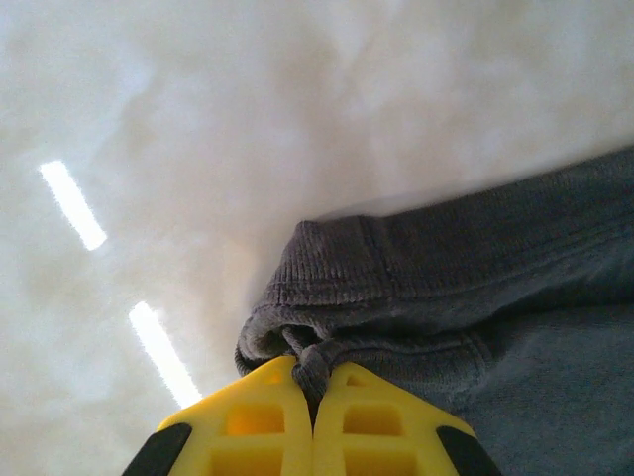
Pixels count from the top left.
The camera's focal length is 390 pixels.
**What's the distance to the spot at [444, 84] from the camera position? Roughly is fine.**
Around 4 in.

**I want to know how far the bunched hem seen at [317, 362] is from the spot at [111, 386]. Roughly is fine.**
Around 3 in.

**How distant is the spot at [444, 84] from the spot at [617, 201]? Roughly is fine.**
Around 3 in.

